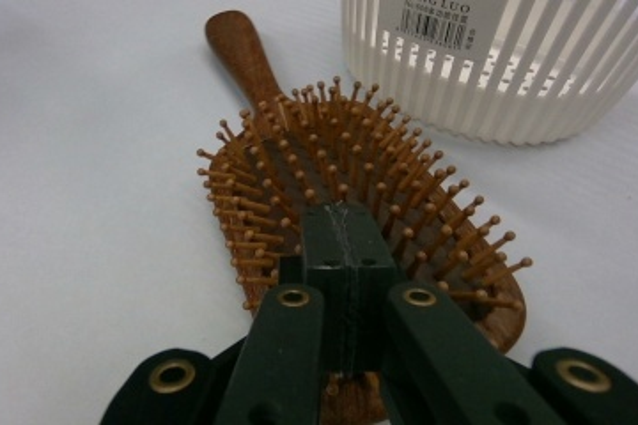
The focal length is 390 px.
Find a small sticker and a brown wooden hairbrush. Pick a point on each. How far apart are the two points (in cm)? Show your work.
Small sticker: at (452, 25), depth ≈ 14.7 cm
Brown wooden hairbrush: at (323, 147), depth ≈ 16.6 cm
Offset in the image plane ≈ 6.6 cm
Depth offset = 16.6 - 14.7 = 1.9 cm
Straight-line distance = √(offset in the image plane² + depth offset²) = √(6.6² + 1.9²) = 6.9 cm
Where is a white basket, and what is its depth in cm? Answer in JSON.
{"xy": [575, 48], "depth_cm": 13.8}
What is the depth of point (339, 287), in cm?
8.0
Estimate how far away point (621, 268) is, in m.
0.144
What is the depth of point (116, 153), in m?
0.195
